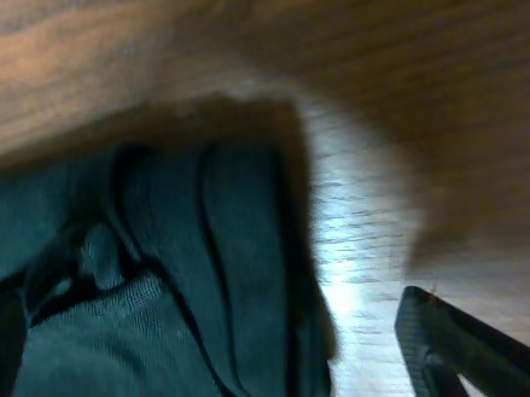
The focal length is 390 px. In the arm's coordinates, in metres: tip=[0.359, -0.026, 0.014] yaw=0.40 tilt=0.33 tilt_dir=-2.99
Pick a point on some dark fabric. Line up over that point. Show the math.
Dark fabric: at (175, 320)
Where the gripper would land: (232, 271)
Error right in the image ≈ -0.019 m
Error up in the image ≈ -0.021 m
Image right, in the arm's axes = (cos(yaw), sin(yaw)) = (cos(0.40), sin(0.40)) = (0.921, 0.389)
Image up, in the arm's axes = (-sin(yaw), cos(yaw)) = (-0.389, 0.921)
Move = error right × image right + error up × image up = -0.019 × (0.921, 0.389) + (-0.021) × (-0.389, 0.921) = (-0.009, -0.027) m
New position = tip + move = (0.359, -0.026) + (-0.009, -0.027) = (0.350, -0.053) m
Length of the move = √((-0.009)² + (-0.027)²) = 0.028 m
Lined up to begin with (within 0.02 m)? 0.028 ≥ 0.02, so no
